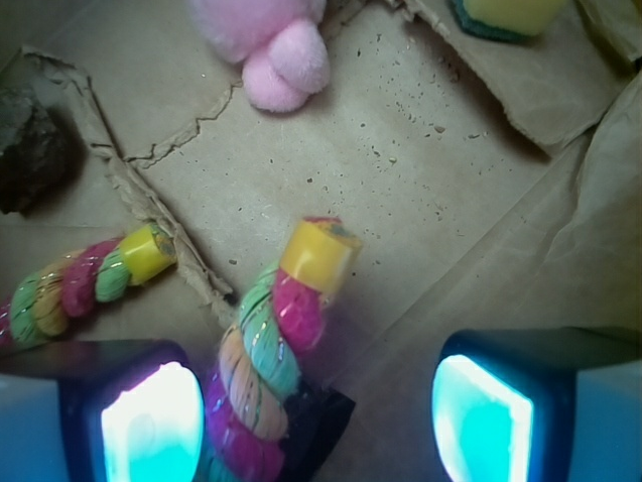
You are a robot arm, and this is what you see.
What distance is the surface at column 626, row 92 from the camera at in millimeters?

106 mm

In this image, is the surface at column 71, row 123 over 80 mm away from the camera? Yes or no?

yes

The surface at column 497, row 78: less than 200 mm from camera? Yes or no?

yes

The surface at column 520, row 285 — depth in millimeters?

108 mm

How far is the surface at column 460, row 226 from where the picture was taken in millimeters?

113 mm

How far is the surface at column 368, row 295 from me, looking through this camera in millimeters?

109 mm

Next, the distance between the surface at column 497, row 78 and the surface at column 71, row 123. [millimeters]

140 mm

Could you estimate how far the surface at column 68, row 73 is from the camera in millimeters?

105 mm

